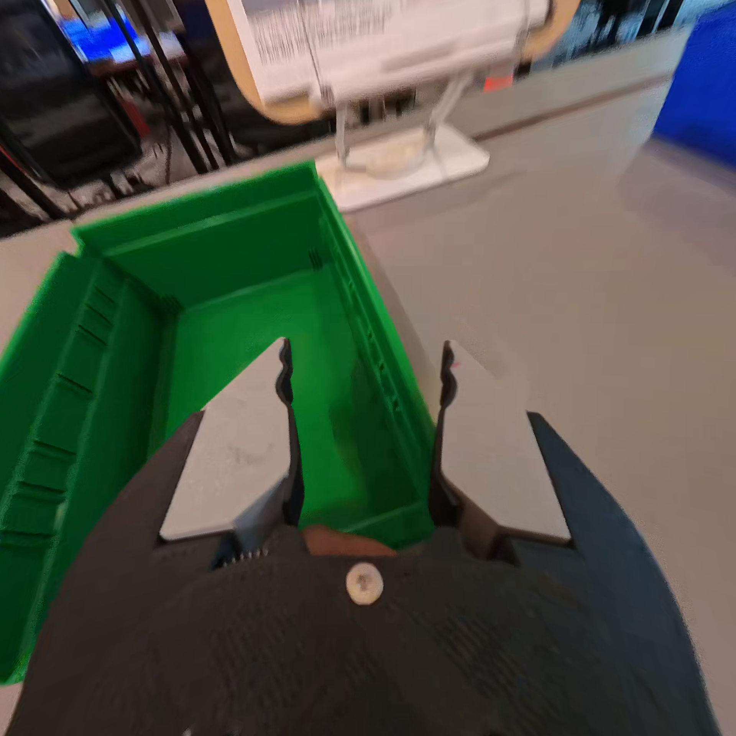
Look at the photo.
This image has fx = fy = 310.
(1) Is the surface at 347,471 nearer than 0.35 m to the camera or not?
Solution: Yes
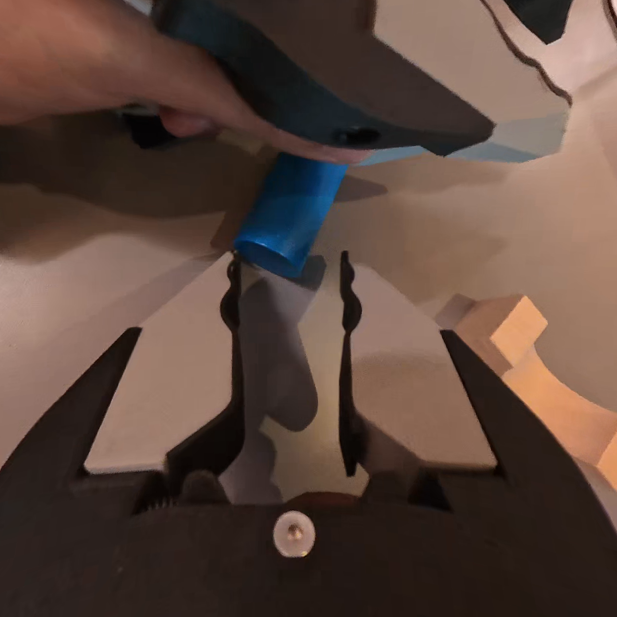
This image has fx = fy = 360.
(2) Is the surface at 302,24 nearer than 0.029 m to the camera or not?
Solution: No
